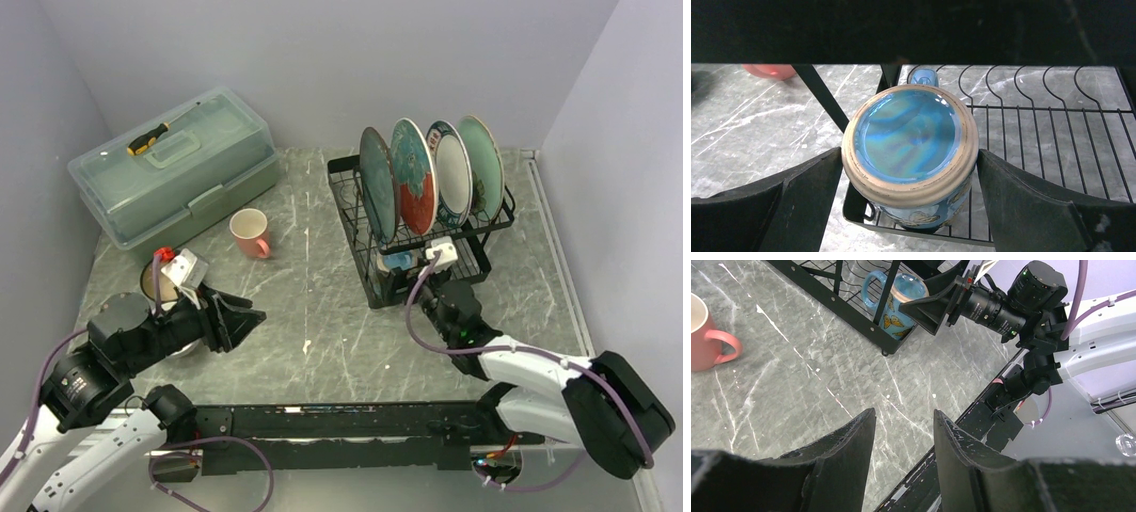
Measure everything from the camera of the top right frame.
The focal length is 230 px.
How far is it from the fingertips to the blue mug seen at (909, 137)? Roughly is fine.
2 centimeters
